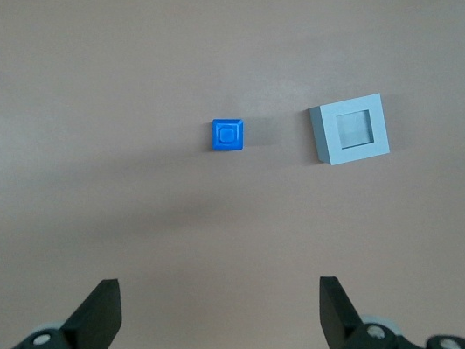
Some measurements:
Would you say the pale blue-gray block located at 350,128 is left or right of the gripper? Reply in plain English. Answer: The pale blue-gray block located at 350,128 lies to the gripper's right.
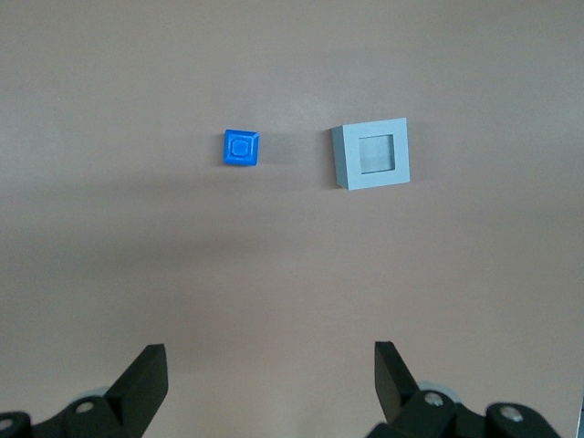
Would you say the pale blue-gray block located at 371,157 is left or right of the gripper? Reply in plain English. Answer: The pale blue-gray block located at 371,157 lies to the gripper's right.
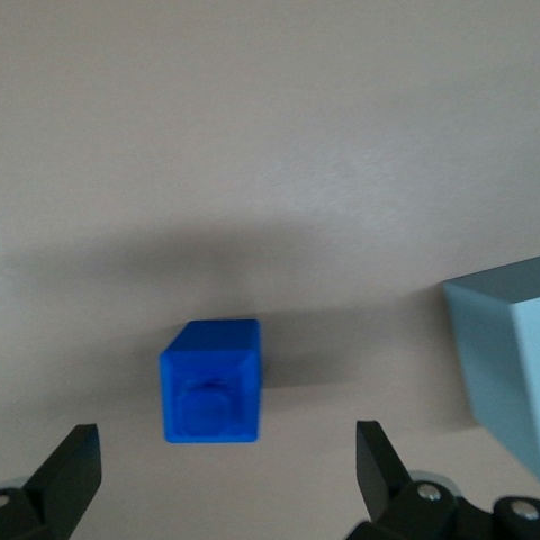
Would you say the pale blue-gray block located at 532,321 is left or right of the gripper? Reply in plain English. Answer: The pale blue-gray block located at 532,321 lies to the gripper's right.
